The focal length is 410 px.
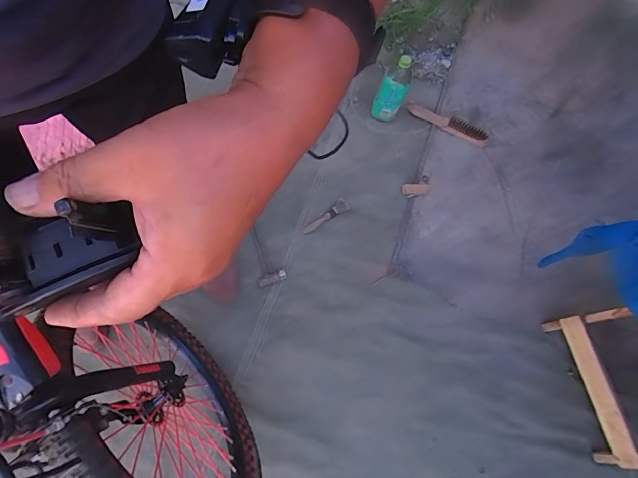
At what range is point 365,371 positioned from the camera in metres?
0.972

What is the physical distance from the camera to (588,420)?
95.0 cm

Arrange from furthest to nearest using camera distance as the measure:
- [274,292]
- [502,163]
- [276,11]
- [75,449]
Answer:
[502,163], [274,292], [75,449], [276,11]

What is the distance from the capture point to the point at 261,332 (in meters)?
1.000

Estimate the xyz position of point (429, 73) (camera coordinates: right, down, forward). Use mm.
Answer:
(365, -557, 1353)

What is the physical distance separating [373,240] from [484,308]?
310mm

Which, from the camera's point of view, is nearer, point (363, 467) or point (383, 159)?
point (363, 467)

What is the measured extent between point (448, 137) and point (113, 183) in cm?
119.5

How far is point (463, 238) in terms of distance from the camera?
3.661 ft

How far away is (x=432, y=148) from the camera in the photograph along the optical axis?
1.230 meters

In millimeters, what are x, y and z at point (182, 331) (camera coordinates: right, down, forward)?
(-314, 209, 915)

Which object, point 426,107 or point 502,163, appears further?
point 426,107

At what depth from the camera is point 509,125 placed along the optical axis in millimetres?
1260

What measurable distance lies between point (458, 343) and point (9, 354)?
2.912 ft

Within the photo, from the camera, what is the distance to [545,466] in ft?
3.056

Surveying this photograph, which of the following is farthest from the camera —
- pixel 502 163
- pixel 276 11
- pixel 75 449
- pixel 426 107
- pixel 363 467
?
pixel 426 107

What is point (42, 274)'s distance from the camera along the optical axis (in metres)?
0.193

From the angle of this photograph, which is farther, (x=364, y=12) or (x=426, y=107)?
(x=426, y=107)

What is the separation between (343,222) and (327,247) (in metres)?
0.084

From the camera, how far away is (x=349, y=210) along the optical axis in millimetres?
1122

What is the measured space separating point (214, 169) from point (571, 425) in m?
1.058

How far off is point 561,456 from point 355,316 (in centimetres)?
49.7

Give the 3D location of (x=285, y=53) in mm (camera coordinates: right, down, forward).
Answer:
(-17, -90, 188)
